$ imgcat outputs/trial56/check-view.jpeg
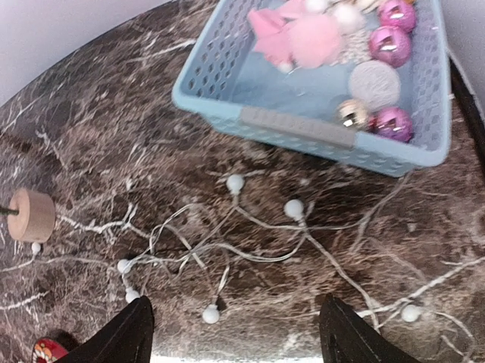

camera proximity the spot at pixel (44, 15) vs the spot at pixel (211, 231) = the spot at pixel (211, 231)
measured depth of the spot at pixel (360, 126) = 20.4 centimetres
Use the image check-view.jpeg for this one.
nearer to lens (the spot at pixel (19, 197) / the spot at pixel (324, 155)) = the spot at pixel (324, 155)
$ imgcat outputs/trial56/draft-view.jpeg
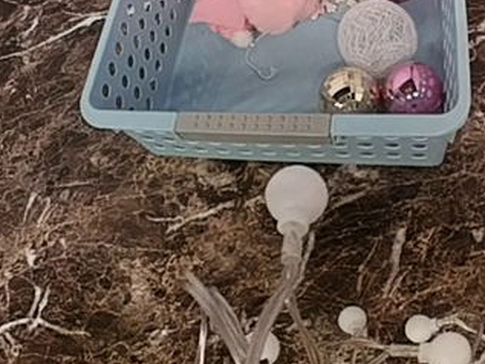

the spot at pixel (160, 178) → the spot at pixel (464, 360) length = 22.5 centimetres
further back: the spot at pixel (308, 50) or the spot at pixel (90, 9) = the spot at pixel (90, 9)
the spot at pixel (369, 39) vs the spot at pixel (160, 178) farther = the spot at pixel (160, 178)
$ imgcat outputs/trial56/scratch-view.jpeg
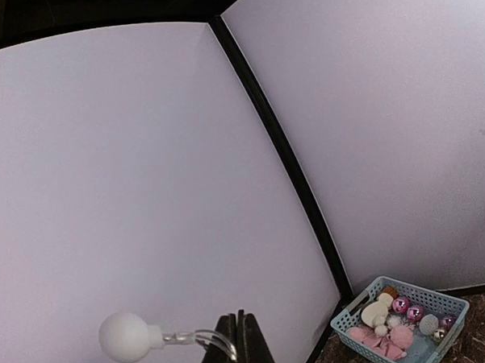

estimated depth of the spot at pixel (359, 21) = 50.2 centimetres
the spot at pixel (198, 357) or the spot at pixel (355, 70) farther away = the spot at pixel (355, 70)
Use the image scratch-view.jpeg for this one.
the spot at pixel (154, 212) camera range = 46.0 centimetres
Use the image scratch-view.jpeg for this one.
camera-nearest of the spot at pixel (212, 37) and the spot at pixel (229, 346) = the spot at pixel (229, 346)
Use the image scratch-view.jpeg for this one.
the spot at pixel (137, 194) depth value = 44.6 centimetres
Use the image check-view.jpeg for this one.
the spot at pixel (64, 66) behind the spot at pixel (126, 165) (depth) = 12.0 centimetres
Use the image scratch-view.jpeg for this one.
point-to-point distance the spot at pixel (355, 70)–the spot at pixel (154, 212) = 52.4 centimetres
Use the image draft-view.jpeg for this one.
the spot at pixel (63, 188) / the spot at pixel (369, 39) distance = 24.1 centimetres
